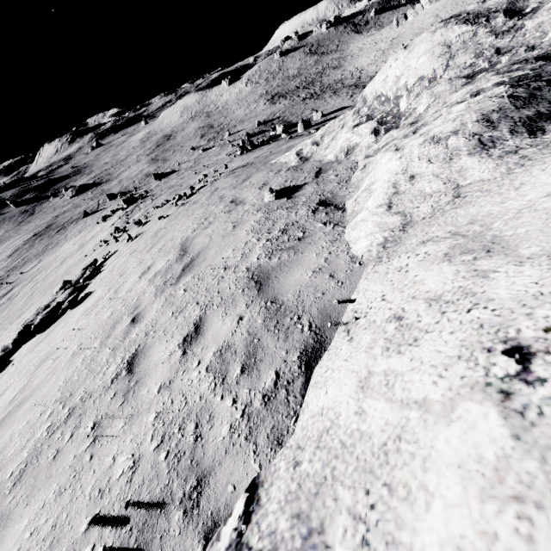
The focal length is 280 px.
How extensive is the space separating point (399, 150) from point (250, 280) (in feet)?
10.0

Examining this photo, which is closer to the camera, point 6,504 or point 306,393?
point 306,393

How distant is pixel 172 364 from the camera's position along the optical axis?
135 inches

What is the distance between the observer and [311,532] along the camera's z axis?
1438 millimetres

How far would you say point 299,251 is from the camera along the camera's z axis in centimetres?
405

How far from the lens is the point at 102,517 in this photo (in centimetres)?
227

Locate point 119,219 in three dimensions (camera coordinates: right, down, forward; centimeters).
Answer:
(-1746, -630, 3078)

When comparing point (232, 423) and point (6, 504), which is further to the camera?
point (6, 504)

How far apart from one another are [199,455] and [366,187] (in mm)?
4101

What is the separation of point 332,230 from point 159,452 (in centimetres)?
341

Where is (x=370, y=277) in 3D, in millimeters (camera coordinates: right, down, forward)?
(997, 23, 2889)

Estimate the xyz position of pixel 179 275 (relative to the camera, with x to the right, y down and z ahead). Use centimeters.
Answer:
(-198, -1, 569)

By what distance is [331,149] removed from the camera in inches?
306

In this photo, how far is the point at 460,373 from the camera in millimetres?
1475

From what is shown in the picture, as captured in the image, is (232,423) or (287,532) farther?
(232,423)

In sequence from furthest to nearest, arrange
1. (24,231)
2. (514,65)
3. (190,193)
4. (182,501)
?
(24,231)
(190,193)
(514,65)
(182,501)

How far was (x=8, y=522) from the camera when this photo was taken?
2.77m

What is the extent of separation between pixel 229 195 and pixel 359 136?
15.0 ft

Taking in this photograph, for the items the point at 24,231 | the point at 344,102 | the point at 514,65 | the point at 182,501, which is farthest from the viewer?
the point at 24,231

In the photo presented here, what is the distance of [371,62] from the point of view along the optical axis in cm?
5912

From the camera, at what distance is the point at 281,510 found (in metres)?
1.60

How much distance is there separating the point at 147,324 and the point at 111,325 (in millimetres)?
1308

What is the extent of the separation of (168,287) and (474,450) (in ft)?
17.2
